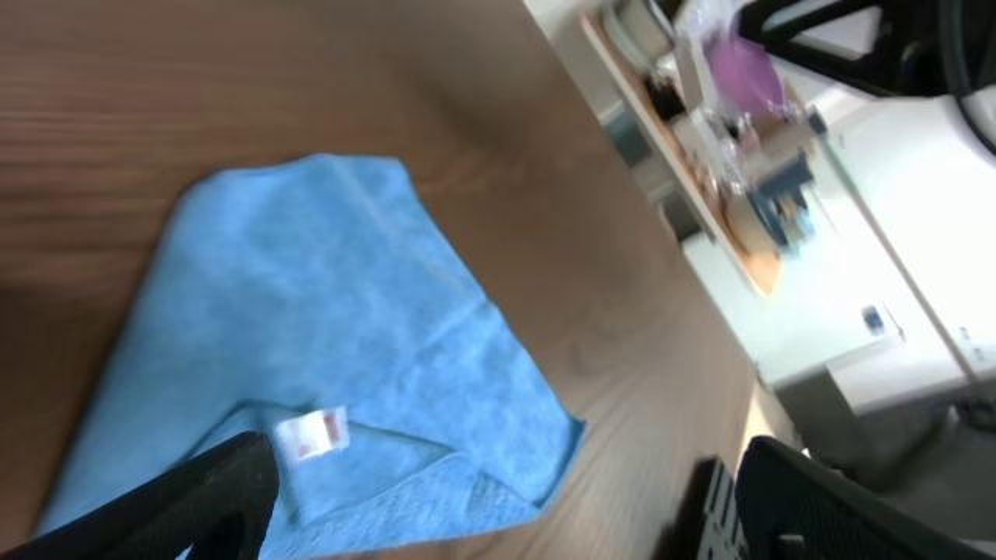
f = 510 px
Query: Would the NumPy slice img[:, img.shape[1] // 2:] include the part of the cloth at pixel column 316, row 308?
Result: no
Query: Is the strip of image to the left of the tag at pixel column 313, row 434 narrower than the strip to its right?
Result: yes
